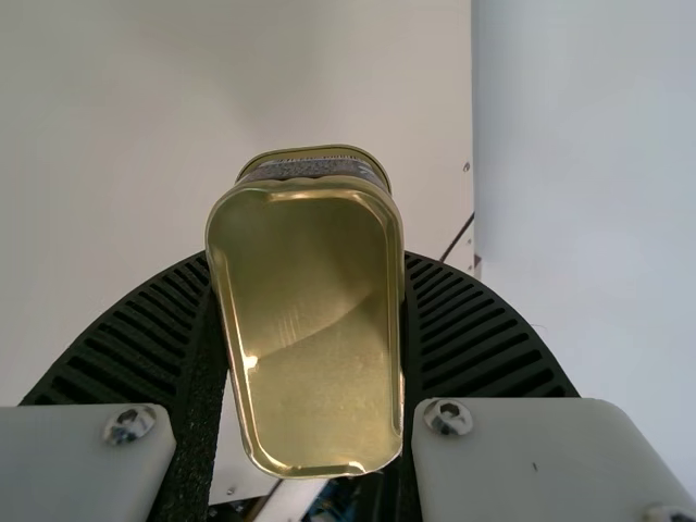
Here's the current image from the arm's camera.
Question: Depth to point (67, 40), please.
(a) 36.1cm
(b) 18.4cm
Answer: b

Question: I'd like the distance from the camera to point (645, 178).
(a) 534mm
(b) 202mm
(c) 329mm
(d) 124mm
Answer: a

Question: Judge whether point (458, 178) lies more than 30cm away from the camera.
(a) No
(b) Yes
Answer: b

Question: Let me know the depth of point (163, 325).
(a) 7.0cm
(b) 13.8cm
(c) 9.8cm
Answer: c

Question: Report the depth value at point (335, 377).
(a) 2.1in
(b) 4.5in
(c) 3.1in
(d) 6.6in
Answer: b

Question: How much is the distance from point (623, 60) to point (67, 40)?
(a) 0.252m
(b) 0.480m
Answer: b

